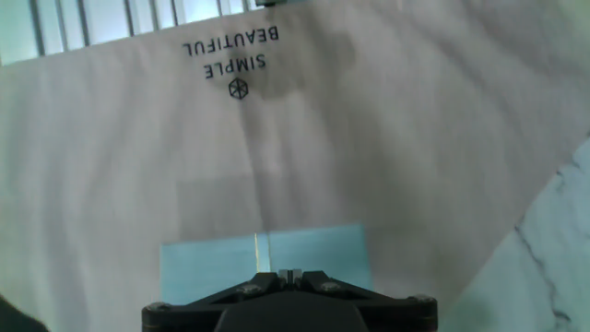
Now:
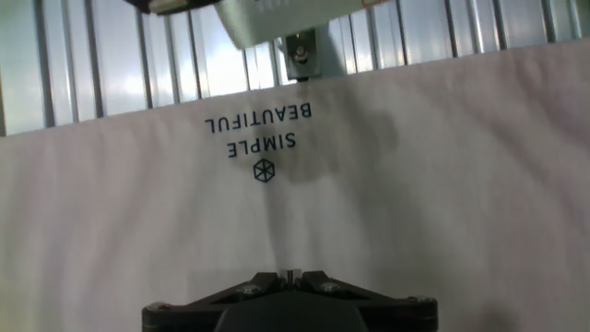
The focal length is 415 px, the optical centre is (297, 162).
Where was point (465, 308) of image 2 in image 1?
[418, 201]
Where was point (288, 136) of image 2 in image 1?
[258, 57]
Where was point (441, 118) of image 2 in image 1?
[393, 36]
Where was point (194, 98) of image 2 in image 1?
[171, 22]
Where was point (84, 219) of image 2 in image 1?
[78, 138]
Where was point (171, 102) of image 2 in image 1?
[151, 29]
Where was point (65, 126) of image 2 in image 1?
[55, 55]
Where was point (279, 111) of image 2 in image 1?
[249, 34]
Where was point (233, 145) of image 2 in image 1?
[209, 67]
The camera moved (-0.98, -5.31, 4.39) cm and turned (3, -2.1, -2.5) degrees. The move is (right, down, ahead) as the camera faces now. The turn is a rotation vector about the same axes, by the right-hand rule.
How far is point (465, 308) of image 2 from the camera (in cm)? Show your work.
Same point in image 1: (418, 201)
Lens distortion: small
Without the rotation = (418, 201) rotated by (-3, 2.1, 2.5) degrees = (433, 229)
Shift in y = 229 - 308 = -79 px
Pixels from centre = 229 - 162 = 67 px
Depth = (focal length * move down - pixels from centre * move ahead) / shift = (415 * (-5.31) - 67 * 4.39) / (-79) = (-2203.65 - 294.13) / (-79) = -2497.78 / (-79) = 31.6 cm
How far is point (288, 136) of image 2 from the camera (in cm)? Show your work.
Same point in image 1: (258, 57)
Lens distortion: small
Without the rotation = (258, 57) rotated by (-3, 2.1, 2.5) degrees = (278, 79)
Shift in y = 79 - 136 = -57 px
Pixels from centre = 79 - 162 = -83 px
Depth = (focal length * move down - pixels from centre * move ahead) / shift = (415 * (-5.31) - (-83) * 4.39) / (-57) = (-2203.65 - (-364.37)) / (-57) = -1839.28 / (-57) = 32.3 cm
